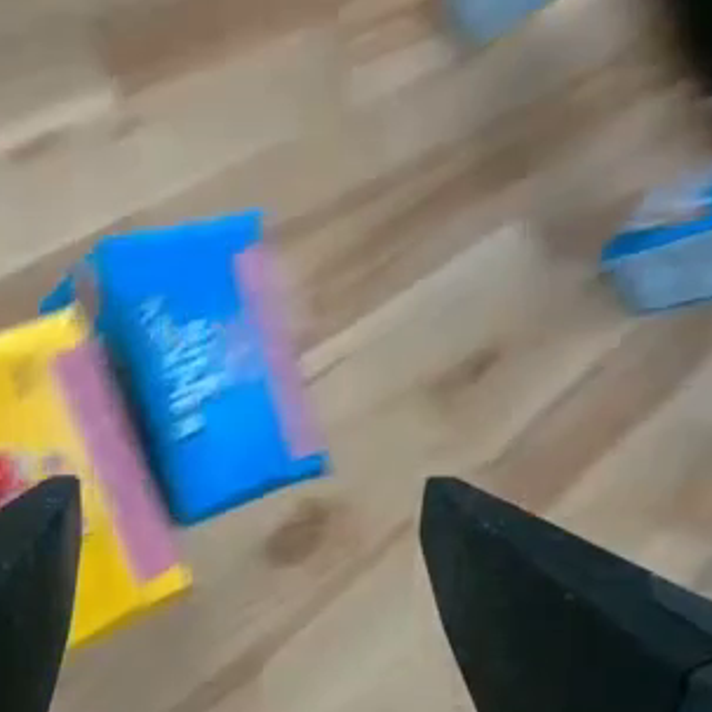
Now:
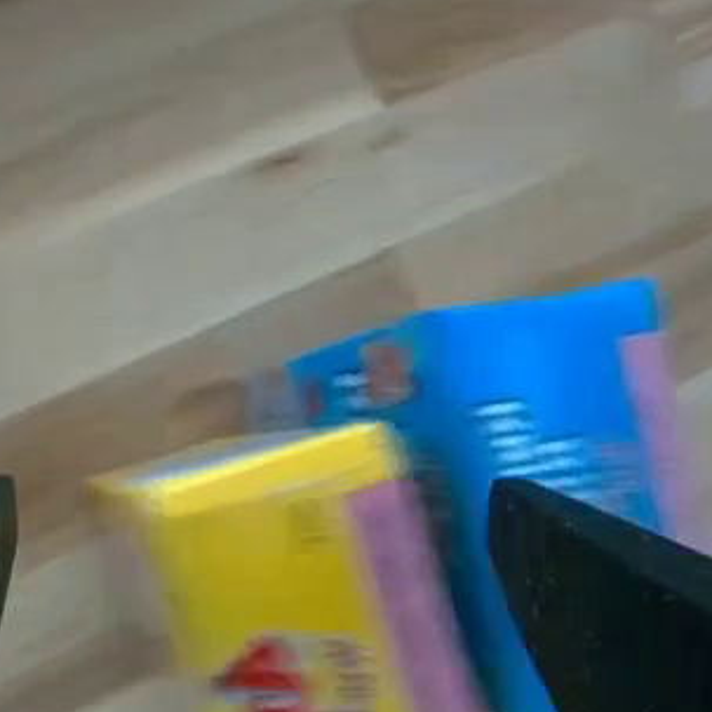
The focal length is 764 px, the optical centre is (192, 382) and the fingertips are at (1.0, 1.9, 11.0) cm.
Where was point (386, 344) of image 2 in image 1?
[82, 272]
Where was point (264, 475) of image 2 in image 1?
out of view
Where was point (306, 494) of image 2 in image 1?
[19, 360]
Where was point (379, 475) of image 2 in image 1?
[71, 344]
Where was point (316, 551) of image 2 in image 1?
[28, 393]
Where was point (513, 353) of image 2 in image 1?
[161, 267]
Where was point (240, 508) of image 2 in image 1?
out of view
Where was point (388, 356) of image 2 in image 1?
[85, 279]
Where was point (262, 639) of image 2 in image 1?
out of view
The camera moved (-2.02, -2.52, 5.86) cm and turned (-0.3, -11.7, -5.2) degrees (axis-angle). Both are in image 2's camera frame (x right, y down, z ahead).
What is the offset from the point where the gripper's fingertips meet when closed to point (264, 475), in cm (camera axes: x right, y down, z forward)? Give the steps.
Same point in image 1: out of view, so can't triangulate
Depth ≈ 11.8 cm
Right of the camera = (x − centre x) × depth / focal length = (264 − 192) × 11.8 / 764 = 1.1 cm
Down from the camera = (y − centre y) × depth / focal length = (475 − 382) × 11.8 / 764 = 1.4 cm
Offset = (right, down, depth) − fingertips = (1.1, 1.4, 11.8) − (1.0, 1.9, 11.0) = (0.1, -0.5, 0.8) cm
Between the fingers? maybe
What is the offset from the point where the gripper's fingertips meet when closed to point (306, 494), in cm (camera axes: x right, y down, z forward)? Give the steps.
Same point in image 1: (19, 360)
Lens distortion: small
With the camera's turn undone = (19, 360) rotated by (0.3, 11.7, 5.2) degrees = (180, 348)
Parallax in y = 348 − 494 = -146 px
Pixels from centre = 348 − 382 = -34 px
Depth = (focal length × move down − pixels from centre × move ahead) / parallax = (764 × (-2.52) − (-34) × 5.86) / (-146) = (-1925.28 − (-199.24)) / (-146) = -1726.04 / (-146) = 11.8 cm
Right of the camera = (x − centre x) × depth / focal length = (306 − 192) × 11.8 / 764 = 1.8 cm
Down from the camera = (y − centre y) × depth / focal length = (494 − 382) × 11.8 / 764 = 1.7 cm
Offset = (right, down, depth) − fingertips = (1.8, 1.7, 11.8) − (1.0, 1.9, 11.0) = (0.8, -0.2, 0.8) cm
Between the fingers? maybe
